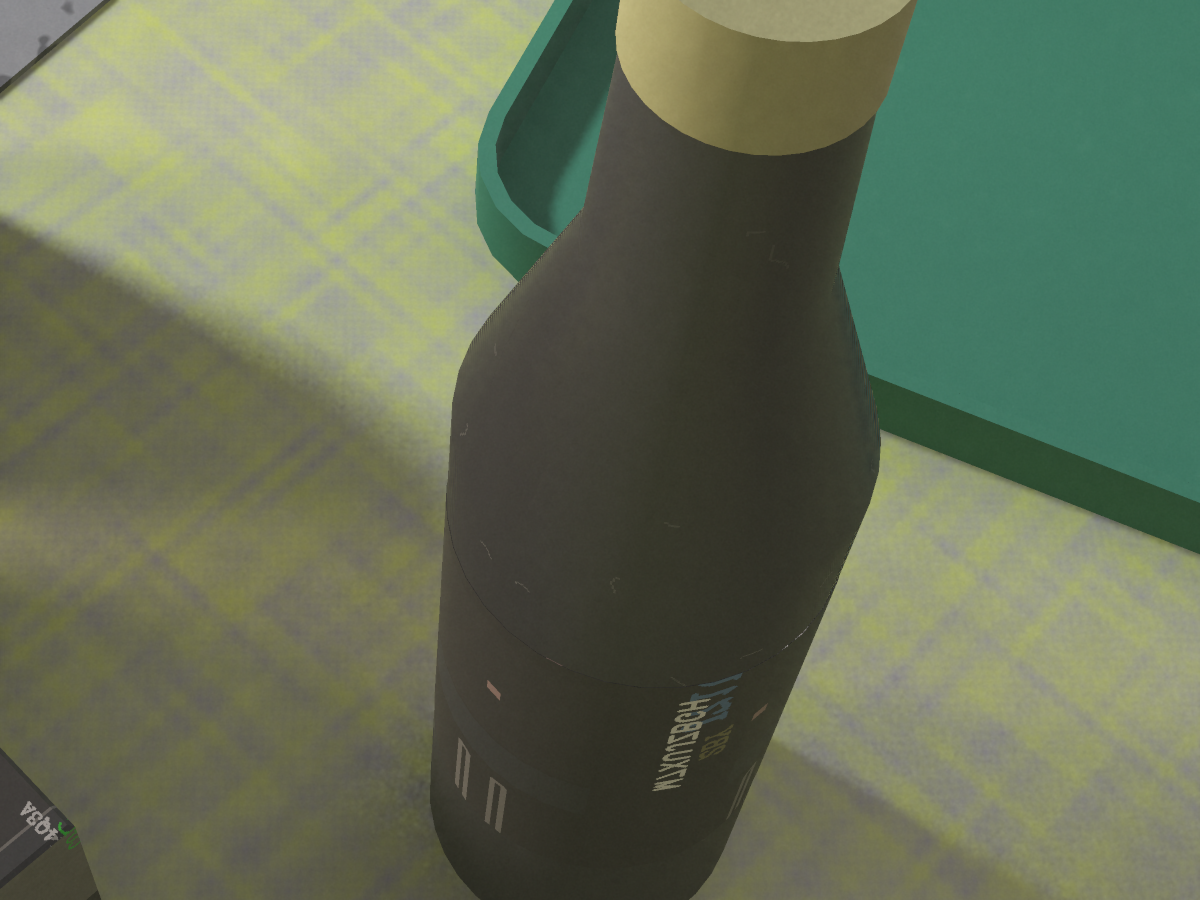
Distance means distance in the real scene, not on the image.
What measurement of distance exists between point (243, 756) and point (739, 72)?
23.5 cm

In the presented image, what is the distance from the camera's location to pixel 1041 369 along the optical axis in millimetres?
457

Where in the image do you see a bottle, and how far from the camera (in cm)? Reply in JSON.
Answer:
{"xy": [660, 459], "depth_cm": 24.8}

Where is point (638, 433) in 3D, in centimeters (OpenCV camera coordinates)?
(0.5, -0.2, 24.7)

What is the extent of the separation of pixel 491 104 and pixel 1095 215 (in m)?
0.15

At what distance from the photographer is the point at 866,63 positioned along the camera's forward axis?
20.0 cm

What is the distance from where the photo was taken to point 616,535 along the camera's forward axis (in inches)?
10.12

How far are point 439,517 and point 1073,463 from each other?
13.6 centimetres

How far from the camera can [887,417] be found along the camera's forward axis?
0.44 meters

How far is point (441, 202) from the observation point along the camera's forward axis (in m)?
0.47

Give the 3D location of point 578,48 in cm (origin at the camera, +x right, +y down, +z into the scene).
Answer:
(-0.5, -9.8, 49.4)

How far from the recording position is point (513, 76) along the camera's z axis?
468 mm

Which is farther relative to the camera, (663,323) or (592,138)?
(592,138)

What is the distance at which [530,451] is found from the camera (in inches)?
10.16

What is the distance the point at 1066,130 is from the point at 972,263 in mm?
51

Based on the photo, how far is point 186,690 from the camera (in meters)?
0.40

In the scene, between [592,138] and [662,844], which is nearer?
[662,844]
